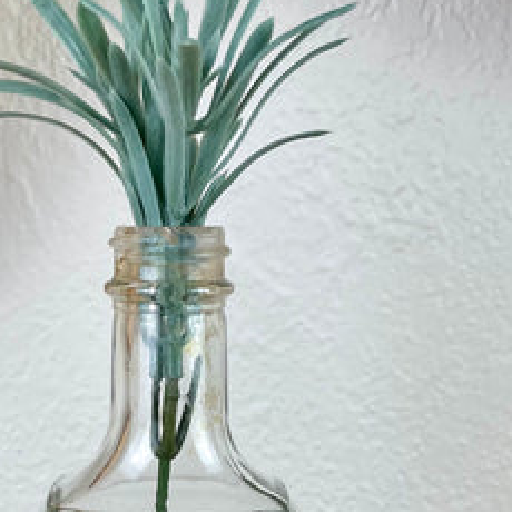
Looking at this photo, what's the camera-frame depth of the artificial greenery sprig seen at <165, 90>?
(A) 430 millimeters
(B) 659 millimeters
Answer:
A
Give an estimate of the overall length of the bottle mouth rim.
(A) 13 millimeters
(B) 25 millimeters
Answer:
B
